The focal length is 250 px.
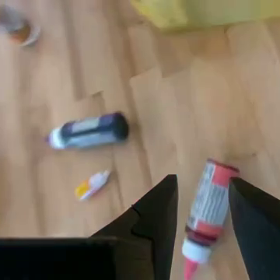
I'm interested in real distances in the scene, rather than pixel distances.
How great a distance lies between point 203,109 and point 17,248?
0.27 m

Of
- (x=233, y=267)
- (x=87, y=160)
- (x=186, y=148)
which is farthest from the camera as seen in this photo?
(x=87, y=160)

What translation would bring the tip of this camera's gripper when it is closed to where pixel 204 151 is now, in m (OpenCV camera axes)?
(0.045, -0.007, 0.167)

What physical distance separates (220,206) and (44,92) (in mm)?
305

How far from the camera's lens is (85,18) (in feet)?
1.29

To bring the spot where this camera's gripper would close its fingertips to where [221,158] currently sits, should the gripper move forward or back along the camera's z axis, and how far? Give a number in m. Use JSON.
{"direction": "forward", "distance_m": 0.157}

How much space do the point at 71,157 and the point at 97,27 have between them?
0.19m

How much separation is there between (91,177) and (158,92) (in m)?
0.13

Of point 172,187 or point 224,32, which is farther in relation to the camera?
point 224,32

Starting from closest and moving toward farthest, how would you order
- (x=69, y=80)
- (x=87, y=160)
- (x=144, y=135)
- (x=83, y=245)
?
(x=83, y=245)
(x=144, y=135)
(x=87, y=160)
(x=69, y=80)

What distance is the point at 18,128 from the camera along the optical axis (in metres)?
0.41

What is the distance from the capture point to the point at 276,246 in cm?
5.9

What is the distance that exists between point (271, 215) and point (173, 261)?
0.754ft

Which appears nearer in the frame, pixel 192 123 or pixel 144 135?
pixel 192 123

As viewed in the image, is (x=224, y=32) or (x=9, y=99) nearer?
(x=224, y=32)

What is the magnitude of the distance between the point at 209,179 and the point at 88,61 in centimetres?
24.6

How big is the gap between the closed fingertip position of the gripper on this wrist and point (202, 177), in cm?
14.3

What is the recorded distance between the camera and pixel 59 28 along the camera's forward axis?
412mm

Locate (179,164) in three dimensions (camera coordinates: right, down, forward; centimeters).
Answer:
(4.5, 2.8, 28.4)

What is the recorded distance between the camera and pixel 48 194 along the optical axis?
0.36 m

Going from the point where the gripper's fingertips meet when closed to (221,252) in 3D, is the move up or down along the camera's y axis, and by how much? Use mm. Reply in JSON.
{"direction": "down", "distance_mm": 95}

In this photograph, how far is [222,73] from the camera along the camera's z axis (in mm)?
281

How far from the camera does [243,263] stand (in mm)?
235

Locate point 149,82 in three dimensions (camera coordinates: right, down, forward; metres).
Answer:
(0.012, -0.073, 0.323)

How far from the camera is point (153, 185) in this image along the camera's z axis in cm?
29.4

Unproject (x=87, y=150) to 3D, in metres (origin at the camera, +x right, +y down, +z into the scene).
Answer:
(-0.067, 0.014, 0.344)

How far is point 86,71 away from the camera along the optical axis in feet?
1.22
